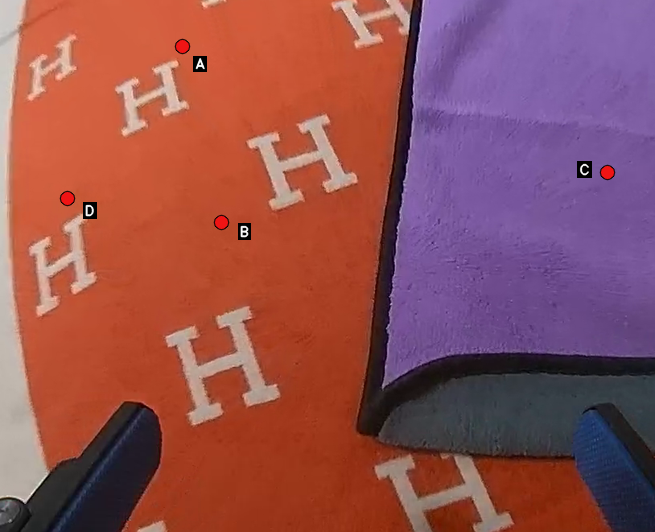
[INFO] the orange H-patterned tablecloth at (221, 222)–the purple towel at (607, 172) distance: 196 millimeters
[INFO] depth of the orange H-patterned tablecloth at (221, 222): 246 millimeters
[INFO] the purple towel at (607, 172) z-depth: 215 millimeters
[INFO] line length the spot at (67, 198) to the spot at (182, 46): 123 millimeters
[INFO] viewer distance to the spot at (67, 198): 271 millimeters
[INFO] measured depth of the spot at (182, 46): 294 millimeters
